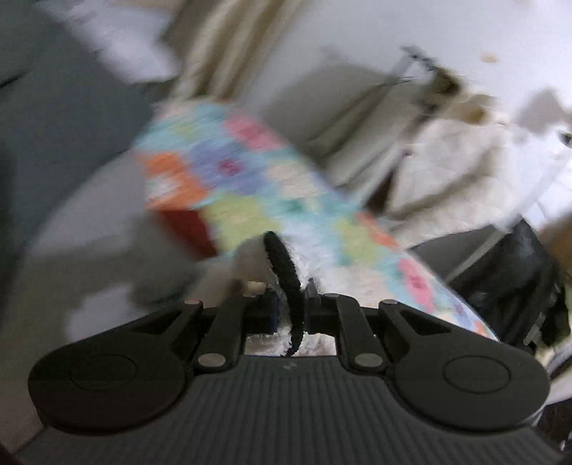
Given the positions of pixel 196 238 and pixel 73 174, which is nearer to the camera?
pixel 73 174

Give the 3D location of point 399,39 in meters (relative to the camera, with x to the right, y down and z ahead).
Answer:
(0.488, -0.814, 0.930)

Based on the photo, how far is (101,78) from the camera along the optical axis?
14.2 cm

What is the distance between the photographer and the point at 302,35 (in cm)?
107.0

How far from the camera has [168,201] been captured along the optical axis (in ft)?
1.11

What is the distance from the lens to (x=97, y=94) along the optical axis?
0.473 feet

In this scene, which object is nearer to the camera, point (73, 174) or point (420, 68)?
point (73, 174)

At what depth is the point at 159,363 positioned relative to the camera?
0.183 feet

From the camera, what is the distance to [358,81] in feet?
3.52

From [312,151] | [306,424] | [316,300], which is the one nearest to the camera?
[306,424]

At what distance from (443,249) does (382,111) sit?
0.81m

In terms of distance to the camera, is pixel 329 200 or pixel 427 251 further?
pixel 427 251

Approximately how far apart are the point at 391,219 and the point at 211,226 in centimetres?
74.1

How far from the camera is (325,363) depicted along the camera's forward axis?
0.06m

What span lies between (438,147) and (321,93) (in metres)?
0.62

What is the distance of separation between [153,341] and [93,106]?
178mm

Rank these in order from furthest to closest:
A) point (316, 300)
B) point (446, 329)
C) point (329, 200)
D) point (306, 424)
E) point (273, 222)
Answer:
1. point (329, 200)
2. point (273, 222)
3. point (316, 300)
4. point (446, 329)
5. point (306, 424)

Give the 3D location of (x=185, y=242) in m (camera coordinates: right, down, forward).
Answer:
(-0.123, 0.026, 0.295)

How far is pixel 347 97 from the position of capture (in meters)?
1.11

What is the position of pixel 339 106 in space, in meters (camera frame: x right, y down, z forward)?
(0.220, -0.523, 1.143)

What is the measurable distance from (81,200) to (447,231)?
37.45 inches

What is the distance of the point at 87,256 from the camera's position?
0.14m

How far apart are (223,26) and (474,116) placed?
81.7cm
